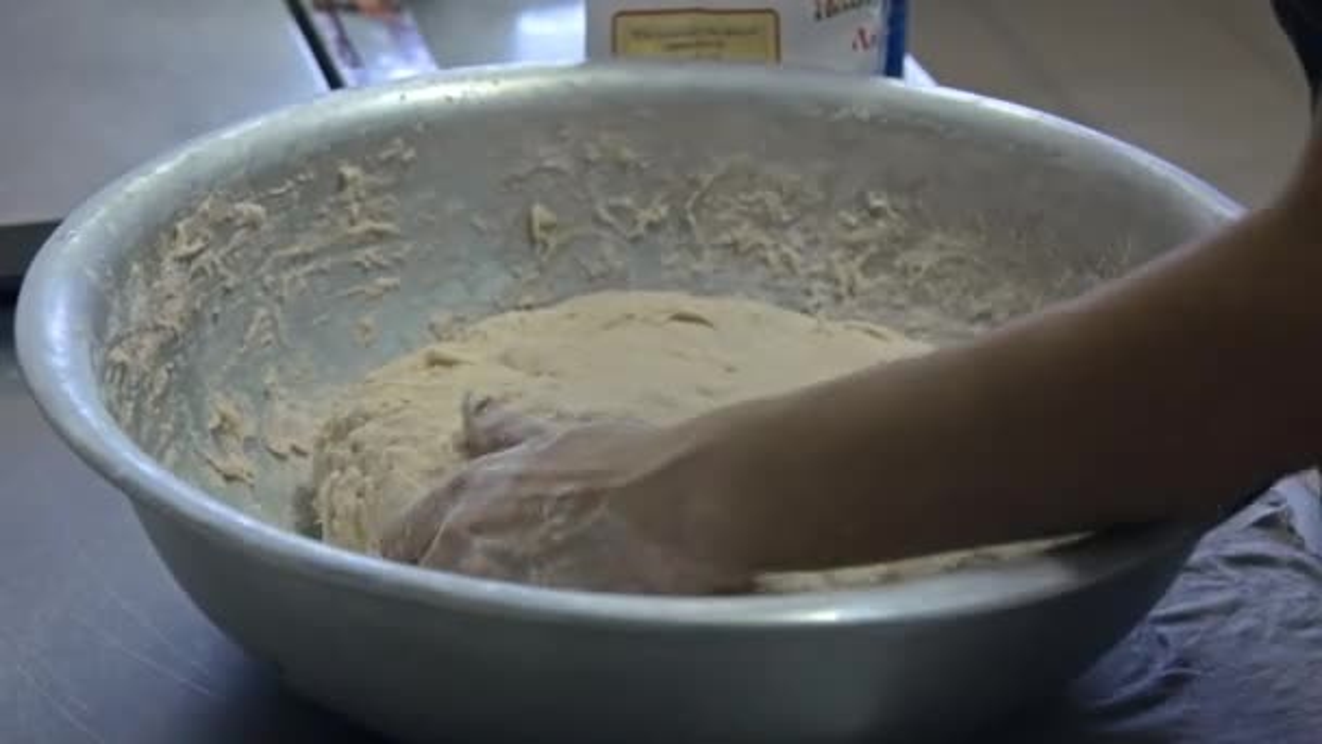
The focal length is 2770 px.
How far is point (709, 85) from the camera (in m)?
1.389
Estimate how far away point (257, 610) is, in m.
1.027
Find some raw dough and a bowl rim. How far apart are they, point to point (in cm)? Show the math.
Raw dough: pixel (585, 383), depth ≈ 132.0 cm
Bowl rim: pixel (381, 577), depth ≈ 96.5 cm
Difference across the image ≈ 9.0 cm
Depth difference = 132.0 - 96.5 = 35.5 cm
Distance = √(difference across the image² + depth difference²) = √(9.0² + 35.5²) = 36.6 cm
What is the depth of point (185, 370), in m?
1.279
